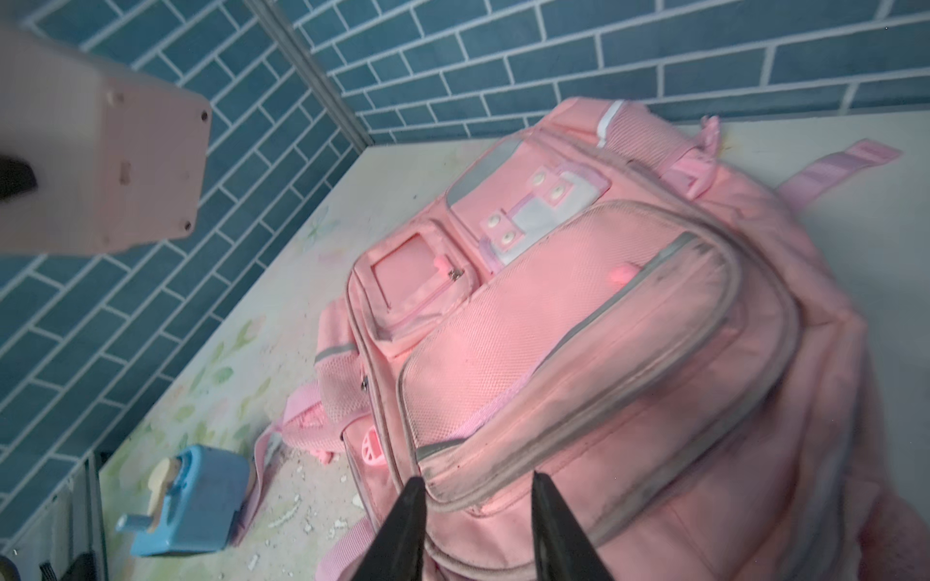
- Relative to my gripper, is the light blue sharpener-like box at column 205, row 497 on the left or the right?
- I'm going with left.
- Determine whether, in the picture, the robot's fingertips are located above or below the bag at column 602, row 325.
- In the picture, the robot's fingertips are below the bag at column 602, row 325.
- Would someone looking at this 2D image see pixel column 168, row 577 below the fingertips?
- Yes.
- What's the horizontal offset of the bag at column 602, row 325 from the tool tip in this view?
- That's 7.8 centimetres to the right.
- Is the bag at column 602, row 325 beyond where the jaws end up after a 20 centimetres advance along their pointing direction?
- no
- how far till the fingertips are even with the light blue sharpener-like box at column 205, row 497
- 13.9 centimetres forward.
